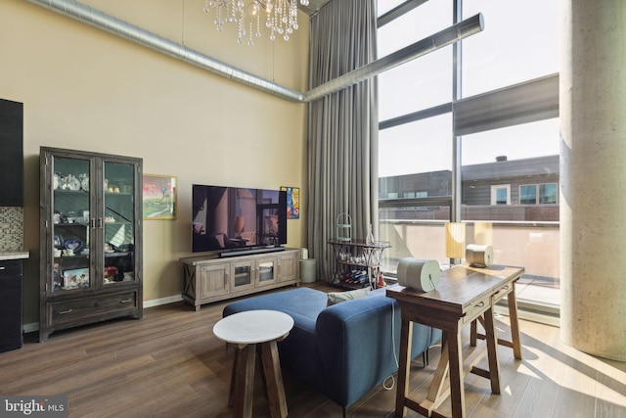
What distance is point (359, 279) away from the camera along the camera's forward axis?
4465mm

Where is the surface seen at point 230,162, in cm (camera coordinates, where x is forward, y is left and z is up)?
(452, 132, 73)

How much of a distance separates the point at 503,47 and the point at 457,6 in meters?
0.92

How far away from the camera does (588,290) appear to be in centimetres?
255

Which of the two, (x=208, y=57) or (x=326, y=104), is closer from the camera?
(x=208, y=57)

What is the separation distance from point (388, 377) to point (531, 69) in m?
3.72

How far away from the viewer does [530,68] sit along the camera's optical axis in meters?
3.34

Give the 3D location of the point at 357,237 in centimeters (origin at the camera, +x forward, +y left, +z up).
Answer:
(477, -75, -48)

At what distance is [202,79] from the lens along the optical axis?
4.20m

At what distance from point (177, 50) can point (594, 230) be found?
4965 millimetres

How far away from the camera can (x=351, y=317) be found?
1.62 m

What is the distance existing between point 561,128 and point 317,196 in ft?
11.5

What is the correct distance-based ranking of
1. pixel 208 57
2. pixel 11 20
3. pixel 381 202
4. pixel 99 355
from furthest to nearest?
1. pixel 381 202
2. pixel 208 57
3. pixel 11 20
4. pixel 99 355

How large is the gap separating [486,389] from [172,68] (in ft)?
16.1

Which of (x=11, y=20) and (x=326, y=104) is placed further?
(x=326, y=104)

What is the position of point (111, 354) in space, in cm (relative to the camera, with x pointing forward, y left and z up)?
(247, 175, -127)

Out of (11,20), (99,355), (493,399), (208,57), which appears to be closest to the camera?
(493,399)

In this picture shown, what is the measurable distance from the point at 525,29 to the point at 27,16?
18.3 ft

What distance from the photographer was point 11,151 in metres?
2.69

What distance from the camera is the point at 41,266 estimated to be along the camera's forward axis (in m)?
2.75

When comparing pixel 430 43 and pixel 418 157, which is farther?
pixel 418 157

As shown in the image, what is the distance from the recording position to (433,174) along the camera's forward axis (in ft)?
13.6

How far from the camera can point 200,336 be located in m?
2.86
